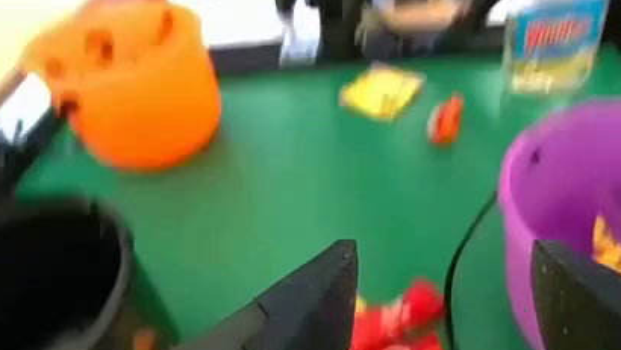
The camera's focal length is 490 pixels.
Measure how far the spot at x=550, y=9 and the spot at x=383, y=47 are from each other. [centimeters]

22.9 centimeters.

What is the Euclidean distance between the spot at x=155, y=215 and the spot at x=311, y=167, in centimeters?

16.2 centimeters.

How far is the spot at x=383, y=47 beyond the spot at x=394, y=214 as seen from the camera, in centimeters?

19.6 centimeters.

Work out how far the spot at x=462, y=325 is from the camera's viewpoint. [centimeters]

35.9 centimeters.

